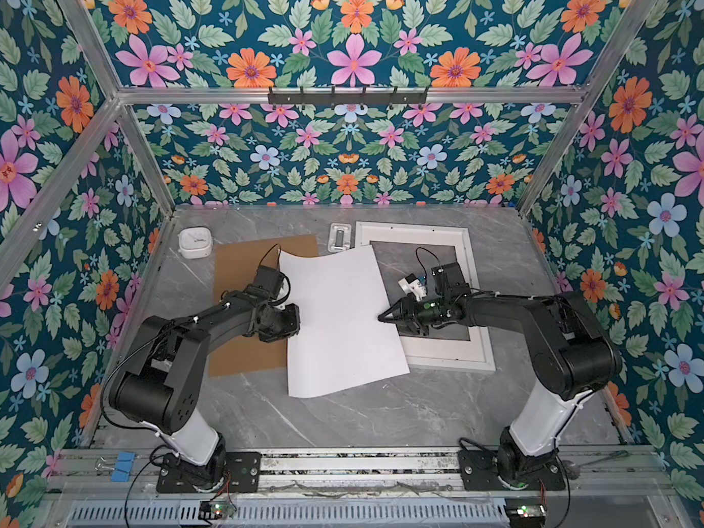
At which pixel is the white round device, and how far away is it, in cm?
(193, 242), 109.4 cm
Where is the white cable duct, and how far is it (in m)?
(486, 512), 0.711 m
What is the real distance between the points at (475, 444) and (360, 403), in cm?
25.0
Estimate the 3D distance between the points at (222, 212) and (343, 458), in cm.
79.4
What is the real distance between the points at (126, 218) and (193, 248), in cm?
19.5
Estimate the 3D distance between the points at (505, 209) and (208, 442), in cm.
108.9
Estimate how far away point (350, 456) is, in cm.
78.3
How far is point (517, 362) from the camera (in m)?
0.906
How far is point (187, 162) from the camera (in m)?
1.120
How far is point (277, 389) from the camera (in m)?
0.862
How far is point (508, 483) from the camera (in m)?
0.722
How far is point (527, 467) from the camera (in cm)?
64.6
